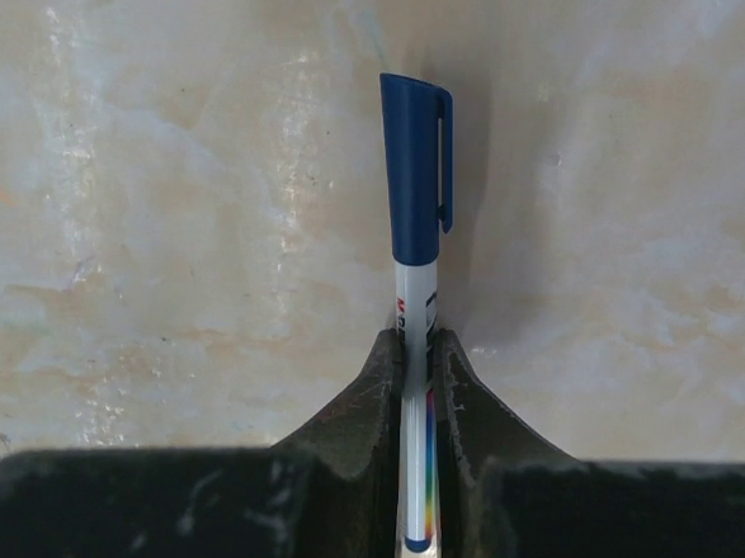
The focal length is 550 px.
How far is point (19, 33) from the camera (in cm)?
12.4
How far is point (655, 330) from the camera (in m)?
0.148
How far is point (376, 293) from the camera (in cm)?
14.7
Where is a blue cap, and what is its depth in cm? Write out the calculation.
Pixel: (416, 103)
Edges: (414, 79), (428, 262)
Apparent size = √((428 - 414)² + (262 - 79)²) = 184 px
True size ≈ 4.0 cm
Distance = focal length × true size / apparent size = 550 × 4.0 / 184 = 12.0 cm
